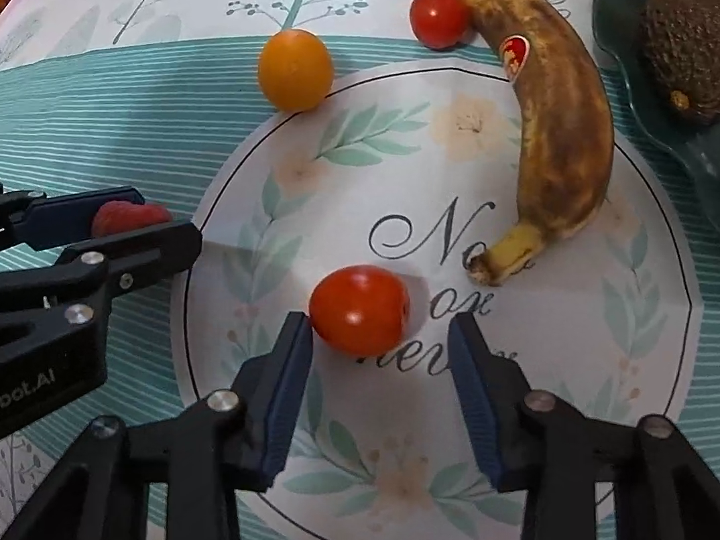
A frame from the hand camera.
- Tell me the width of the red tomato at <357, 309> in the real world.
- 0.030 m
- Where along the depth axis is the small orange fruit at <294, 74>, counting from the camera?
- 0.148 m
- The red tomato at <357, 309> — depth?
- 0.114 m
